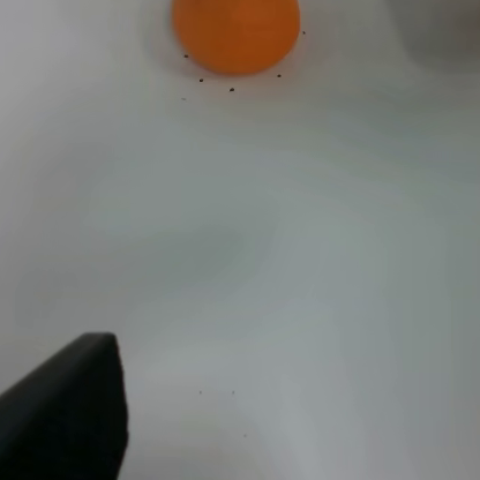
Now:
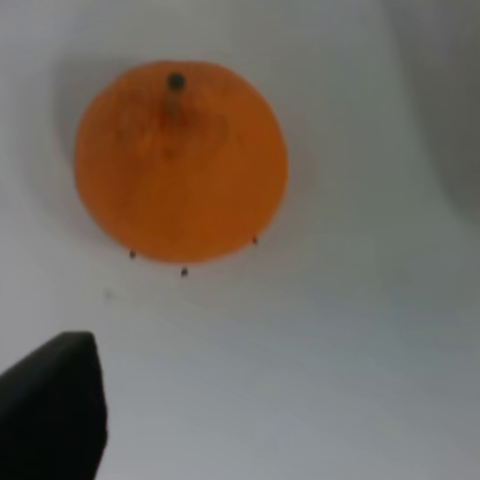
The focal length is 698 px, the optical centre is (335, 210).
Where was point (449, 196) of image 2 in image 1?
[411, 55]
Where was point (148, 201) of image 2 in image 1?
out of view
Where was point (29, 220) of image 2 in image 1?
[141, 63]
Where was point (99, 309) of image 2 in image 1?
[175, 105]
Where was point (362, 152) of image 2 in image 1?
[354, 34]
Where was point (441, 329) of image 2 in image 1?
[400, 123]
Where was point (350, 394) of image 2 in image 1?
[333, 155]
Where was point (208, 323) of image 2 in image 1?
[242, 115]
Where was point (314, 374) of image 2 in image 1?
[309, 143]
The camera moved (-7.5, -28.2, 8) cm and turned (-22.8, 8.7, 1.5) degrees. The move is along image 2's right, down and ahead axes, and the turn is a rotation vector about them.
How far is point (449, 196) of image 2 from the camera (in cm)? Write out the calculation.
Match in image 1: (411, 55)
Lens distortion: small
With the camera's turn undone = (411, 55) rotated by (22.8, -8.7, -1.5) degrees = (299, -284)
Disparity in y = -284 - 196 = -480 px
Pixels from centre = -284 - 210 = -494 px
Depth = (focal length * move down - pixels from centre * move ahead) / disparity = (698 * (-28.2) - (-494) * 8) / (-480) = (-19683.6 - (-3952)) / (-480) = -15731.6 / (-480) = 32.8 cm
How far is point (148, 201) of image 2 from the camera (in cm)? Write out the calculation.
Match in image 1: out of view, so can't triangulate
Depth ~ 24.9 cm
